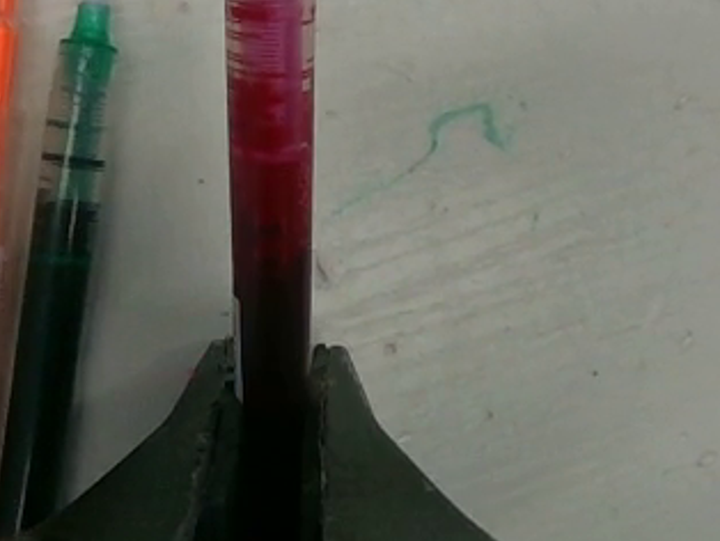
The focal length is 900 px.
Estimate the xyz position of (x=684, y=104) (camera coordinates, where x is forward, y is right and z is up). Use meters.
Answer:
(0.172, 0.063, 0.032)

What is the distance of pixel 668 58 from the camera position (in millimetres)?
170

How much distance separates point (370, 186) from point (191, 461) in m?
0.072

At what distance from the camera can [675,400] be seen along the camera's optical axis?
18.0 cm

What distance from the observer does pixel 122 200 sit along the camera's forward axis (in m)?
0.144

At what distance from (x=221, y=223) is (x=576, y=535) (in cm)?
9.3

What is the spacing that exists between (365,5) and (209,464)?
0.287ft

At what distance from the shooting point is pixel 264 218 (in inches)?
3.82

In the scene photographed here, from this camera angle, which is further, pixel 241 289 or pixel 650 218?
pixel 650 218

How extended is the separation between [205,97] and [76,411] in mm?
56

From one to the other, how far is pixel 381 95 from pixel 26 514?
3.52 inches

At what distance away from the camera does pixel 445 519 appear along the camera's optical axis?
8.3 centimetres

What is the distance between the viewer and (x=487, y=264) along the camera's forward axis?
164 millimetres

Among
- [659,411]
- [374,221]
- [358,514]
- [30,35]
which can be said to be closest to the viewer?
[358,514]

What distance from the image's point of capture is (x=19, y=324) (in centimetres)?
14.1

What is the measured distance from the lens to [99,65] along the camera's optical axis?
0.452 feet

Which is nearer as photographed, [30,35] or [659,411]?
[30,35]

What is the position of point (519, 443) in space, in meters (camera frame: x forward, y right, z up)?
(0.171, 0.030, -0.032)

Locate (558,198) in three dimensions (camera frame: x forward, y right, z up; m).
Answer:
(0.167, 0.037, 0.014)

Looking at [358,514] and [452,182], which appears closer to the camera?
[358,514]

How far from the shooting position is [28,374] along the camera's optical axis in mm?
139

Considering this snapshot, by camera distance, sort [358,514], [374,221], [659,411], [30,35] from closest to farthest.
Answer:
[358,514], [30,35], [374,221], [659,411]

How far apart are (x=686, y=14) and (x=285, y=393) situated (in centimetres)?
11.4
